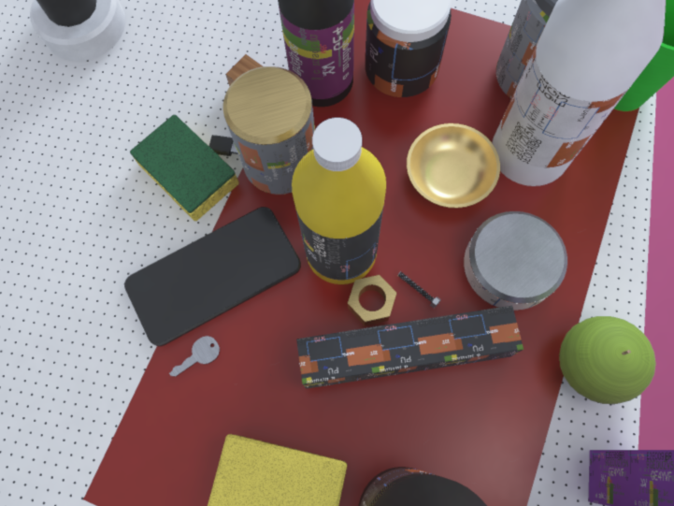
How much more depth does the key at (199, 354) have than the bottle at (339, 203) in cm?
approx. 13.8 centimeters
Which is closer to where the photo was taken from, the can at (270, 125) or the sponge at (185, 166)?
the can
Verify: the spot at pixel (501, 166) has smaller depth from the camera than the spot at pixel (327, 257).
no
